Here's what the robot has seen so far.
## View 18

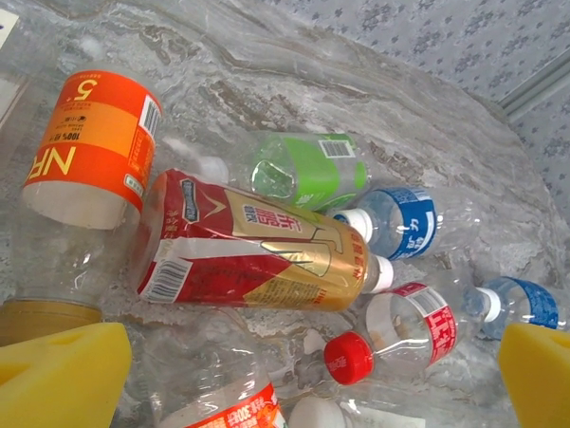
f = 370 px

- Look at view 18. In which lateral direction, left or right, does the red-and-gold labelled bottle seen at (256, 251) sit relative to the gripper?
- Left, I think.
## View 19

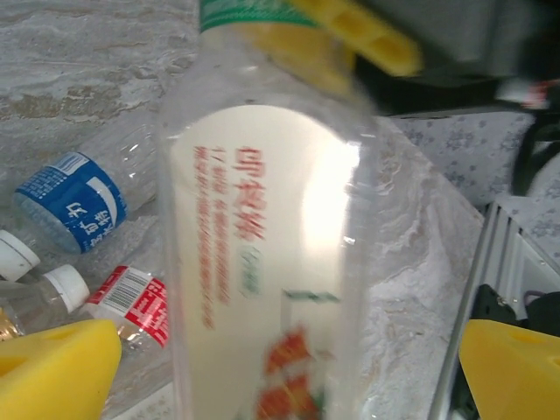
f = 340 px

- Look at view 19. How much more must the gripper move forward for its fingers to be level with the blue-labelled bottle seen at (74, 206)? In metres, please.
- I'd say 0.138 meters.
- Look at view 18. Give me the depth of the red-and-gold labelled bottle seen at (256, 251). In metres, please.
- 0.201 meters, roughly.
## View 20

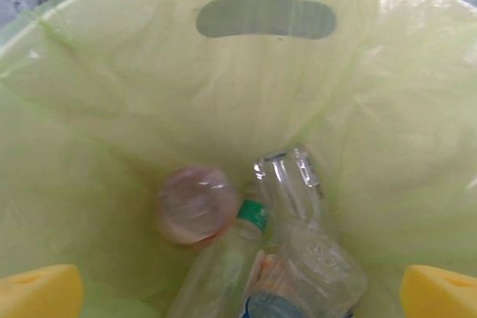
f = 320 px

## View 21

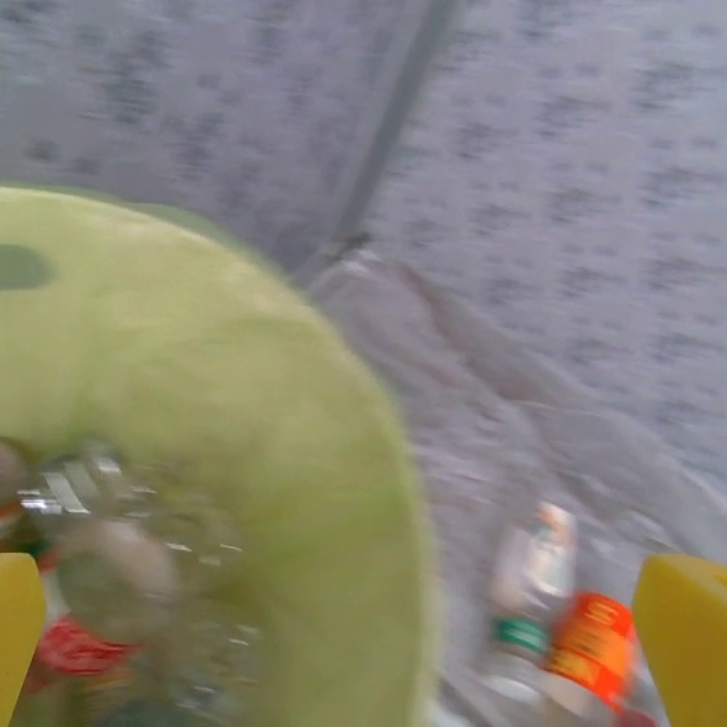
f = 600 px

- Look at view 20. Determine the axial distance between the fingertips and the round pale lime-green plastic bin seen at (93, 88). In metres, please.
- 0.106 meters more.
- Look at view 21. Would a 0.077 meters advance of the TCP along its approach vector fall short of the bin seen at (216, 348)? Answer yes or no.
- Yes.
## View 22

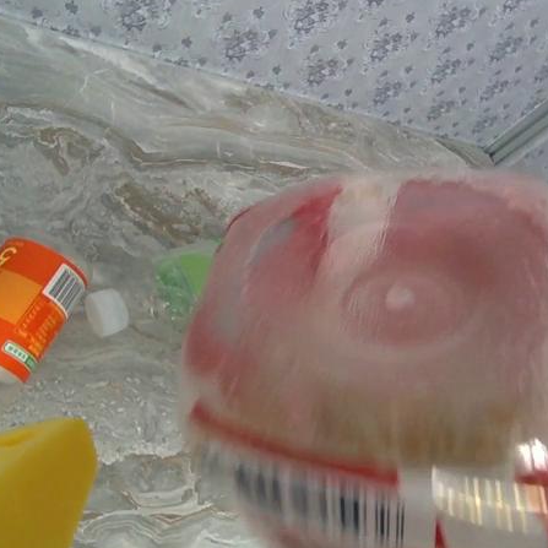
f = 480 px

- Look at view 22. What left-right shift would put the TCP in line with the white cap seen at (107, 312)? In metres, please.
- 0.153 meters left, more or less.
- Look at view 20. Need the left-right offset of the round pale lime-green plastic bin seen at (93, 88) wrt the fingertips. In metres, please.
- Probably 0.081 meters left.
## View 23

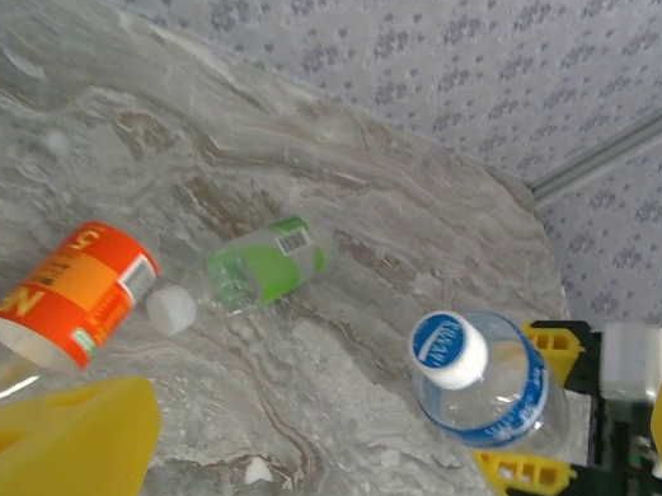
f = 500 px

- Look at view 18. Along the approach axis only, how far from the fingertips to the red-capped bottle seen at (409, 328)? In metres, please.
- The red-capped bottle seen at (409, 328) is 0.130 meters ahead.
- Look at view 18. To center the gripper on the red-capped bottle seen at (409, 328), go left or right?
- Confirmed: right.
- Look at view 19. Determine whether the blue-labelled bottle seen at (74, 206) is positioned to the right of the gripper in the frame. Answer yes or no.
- No.
